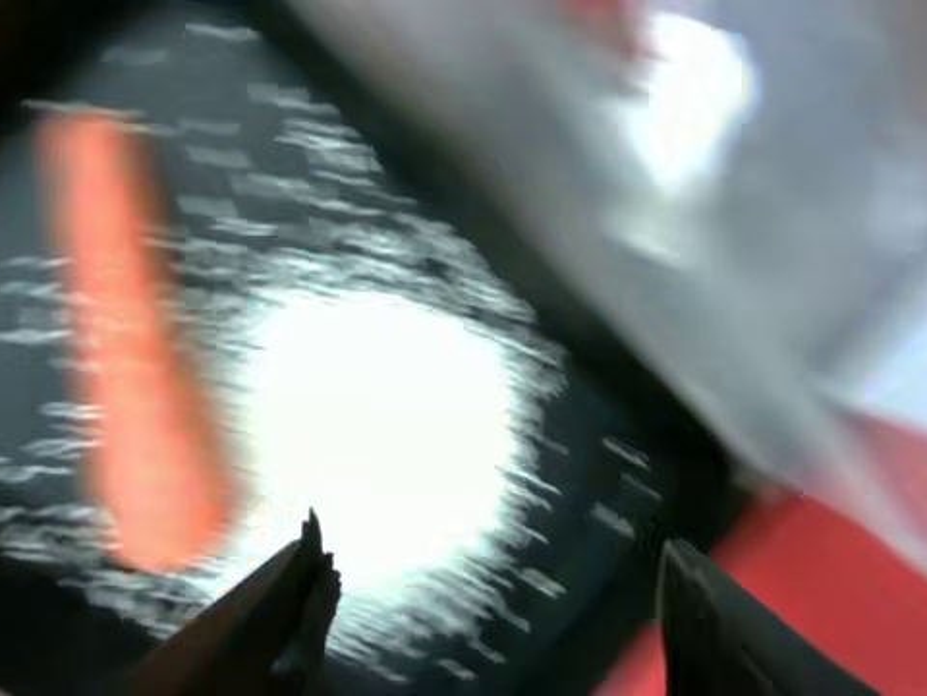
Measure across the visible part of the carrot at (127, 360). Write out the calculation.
Physical span ≈ 13.1 cm
Opposite edges: (64, 116), (181, 565)
Span in the image = √((181 − 64)² + (565 − 116)²) = 464 px
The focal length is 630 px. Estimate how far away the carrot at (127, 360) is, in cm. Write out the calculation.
Depth = focal length × physical span ÷ span in the image = 630 × 13.1 ÷ 464 = 17.8 cm
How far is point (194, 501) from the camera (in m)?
0.166
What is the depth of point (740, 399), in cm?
26.1
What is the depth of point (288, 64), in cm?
19.4
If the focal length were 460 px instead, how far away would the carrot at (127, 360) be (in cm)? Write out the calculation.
Depth = focal length × physical span ÷ span in the image = 460 × 13.1 ÷ 464 = 13.0 cm
